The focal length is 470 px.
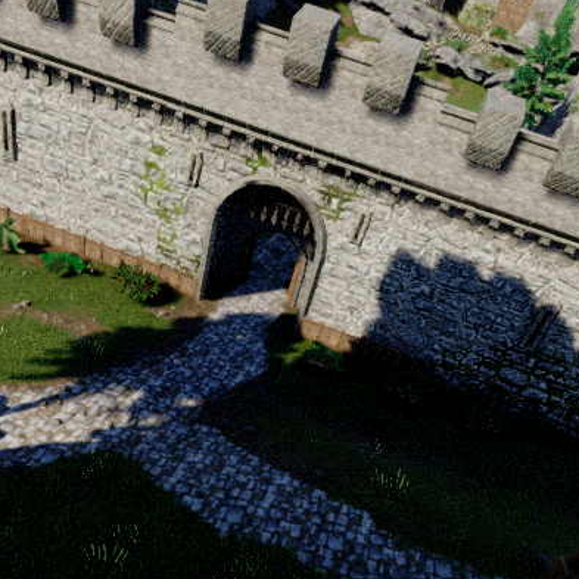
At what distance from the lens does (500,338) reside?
20082 mm

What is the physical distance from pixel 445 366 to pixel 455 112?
10.7 m

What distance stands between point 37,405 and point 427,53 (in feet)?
150

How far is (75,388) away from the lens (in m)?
15.9

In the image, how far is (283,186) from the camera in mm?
19698

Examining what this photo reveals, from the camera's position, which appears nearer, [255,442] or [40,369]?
[255,442]

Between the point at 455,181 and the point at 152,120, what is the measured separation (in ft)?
40.7

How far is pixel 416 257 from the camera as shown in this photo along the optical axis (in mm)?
19690

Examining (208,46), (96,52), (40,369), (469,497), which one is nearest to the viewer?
(469,497)

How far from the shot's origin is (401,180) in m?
18.3

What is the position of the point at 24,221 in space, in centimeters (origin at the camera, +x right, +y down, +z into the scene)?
(-1275, -312, 2364)

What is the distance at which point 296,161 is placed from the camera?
63.0 feet

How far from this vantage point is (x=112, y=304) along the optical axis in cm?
2084

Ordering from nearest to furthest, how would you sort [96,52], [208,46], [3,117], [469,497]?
[469,497] < [208,46] < [96,52] < [3,117]

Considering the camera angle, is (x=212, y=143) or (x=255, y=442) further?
(x=212, y=143)

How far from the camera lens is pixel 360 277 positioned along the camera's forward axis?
2062 centimetres

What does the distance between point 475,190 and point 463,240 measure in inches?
83.7

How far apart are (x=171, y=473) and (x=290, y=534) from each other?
158 inches

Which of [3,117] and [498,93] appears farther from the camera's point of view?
[3,117]

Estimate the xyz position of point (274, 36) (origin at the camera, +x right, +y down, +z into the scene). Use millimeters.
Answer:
(-479, -8757, 17550)

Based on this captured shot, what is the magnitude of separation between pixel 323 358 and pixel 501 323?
7780mm

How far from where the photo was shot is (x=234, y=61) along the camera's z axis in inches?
714

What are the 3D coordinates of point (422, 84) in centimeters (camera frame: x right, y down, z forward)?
(460, -695, 1691)
